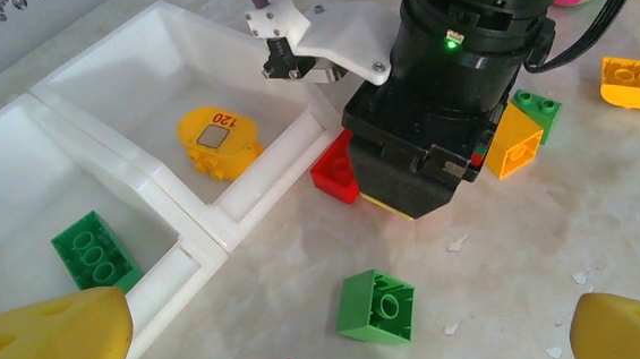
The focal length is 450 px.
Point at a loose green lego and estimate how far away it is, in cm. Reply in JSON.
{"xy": [376, 304], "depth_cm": 24.3}
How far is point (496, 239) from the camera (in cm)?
28.1
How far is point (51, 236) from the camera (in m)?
0.322
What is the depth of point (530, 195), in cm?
29.7
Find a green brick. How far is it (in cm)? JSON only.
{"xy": [95, 249], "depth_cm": 28.5}
